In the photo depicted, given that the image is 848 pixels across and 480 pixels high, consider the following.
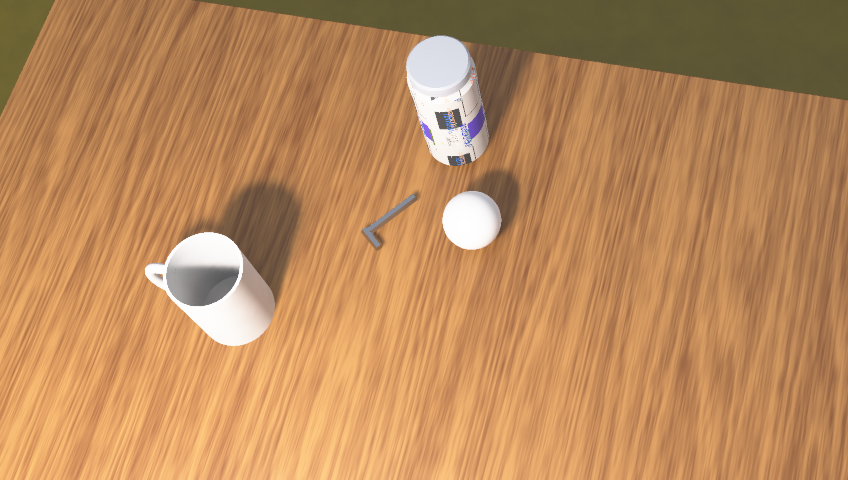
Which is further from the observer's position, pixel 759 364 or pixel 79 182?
pixel 79 182

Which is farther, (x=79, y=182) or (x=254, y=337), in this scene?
(x=79, y=182)

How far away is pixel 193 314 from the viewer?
1.000 metres

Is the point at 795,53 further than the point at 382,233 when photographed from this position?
Yes

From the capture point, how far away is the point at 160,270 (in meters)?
1.021

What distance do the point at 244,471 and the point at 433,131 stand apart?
367 millimetres

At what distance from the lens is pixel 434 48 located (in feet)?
3.286

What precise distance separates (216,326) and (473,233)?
0.839 feet

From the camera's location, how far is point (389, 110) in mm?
1158

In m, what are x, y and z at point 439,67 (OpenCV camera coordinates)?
(0.014, -0.156, 0.993)

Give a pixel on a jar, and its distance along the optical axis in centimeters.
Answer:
[448,100], 99.9 centimeters

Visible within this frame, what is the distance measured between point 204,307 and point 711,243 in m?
0.477

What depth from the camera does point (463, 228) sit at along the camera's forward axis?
103.5cm

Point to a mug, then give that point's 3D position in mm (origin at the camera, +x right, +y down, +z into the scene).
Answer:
(210, 280), at (-212, 40, 1089)

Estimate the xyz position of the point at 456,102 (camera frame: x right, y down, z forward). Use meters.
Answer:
(0.030, -0.126, 1.004)

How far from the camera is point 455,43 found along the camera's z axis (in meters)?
1.000

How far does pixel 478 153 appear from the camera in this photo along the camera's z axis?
3.628 feet

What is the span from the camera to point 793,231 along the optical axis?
1.037 m

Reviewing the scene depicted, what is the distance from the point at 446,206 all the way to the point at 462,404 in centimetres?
18.9
